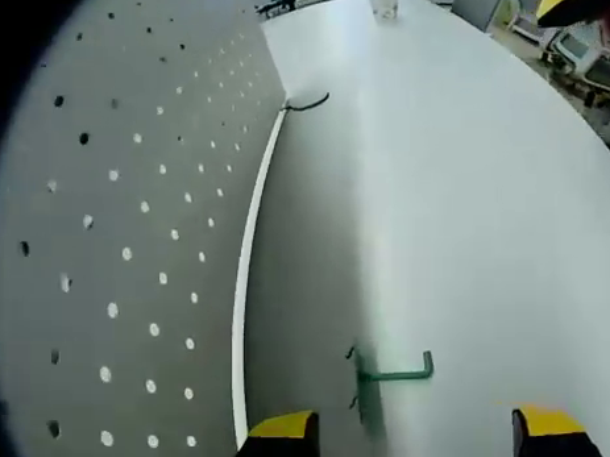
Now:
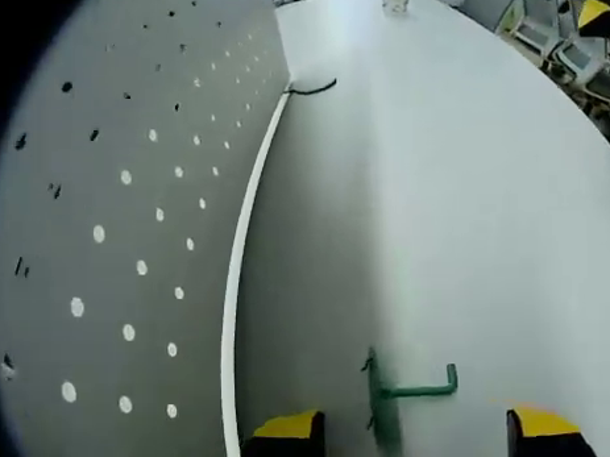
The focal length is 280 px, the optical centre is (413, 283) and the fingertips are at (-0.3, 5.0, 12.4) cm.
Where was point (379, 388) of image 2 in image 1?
[361, 373]
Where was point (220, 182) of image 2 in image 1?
[226, 203]
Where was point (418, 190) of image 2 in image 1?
[405, 195]
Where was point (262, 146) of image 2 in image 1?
[262, 167]
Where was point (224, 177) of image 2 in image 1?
[228, 198]
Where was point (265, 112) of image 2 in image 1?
[262, 133]
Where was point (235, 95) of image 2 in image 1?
[232, 119]
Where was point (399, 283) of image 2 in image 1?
[383, 282]
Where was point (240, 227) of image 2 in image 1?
[245, 245]
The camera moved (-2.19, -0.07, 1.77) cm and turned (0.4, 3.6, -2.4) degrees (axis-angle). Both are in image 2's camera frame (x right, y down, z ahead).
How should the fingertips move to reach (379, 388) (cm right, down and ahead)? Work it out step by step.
In image 1: (361, 373)
Lens distortion: small
With the camera's turn undone = (361, 373) rotated by (-0.4, -3.6, 2.4) degrees = (339, 374)
Disparity in x = 339 - 379 = -40 px
Pixels from centre = 339 - 413 = -74 px
Depth = (focal length * move right - pixels from centre * move ahead) / disparity = (280 * (-2.19) - (-74) * 1.77) / (-40) = (-613.2 - (-130.98)) / (-40) = -482.22 / (-40) = 12.1 cm
Right of the camera: about -1.6 cm
Down from the camera: about 4.8 cm
From the fingertips = (right, down, depth) - fingertips = (-1.6, 4.8, 12.1) - (-0.3, 5.0, 12.4) = (-1.3, -0.2, -0.3) cm
Is that point where the fingertips would close? yes
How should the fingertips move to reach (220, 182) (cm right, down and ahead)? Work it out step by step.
In image 1: (226, 203)
Lens distortion: too large to triangulate
Depth: about 13.0 cm
Right of the camera: about -11.6 cm
Down from the camera: about -6.0 cm
From the fingertips = (right, down, depth) - fingertips = (-11.6, -6.0, 13.0) - (-0.3, 5.0, 12.4) = (-11.3, -11.0, 0.6) cm
Is that point where the fingertips would close? no
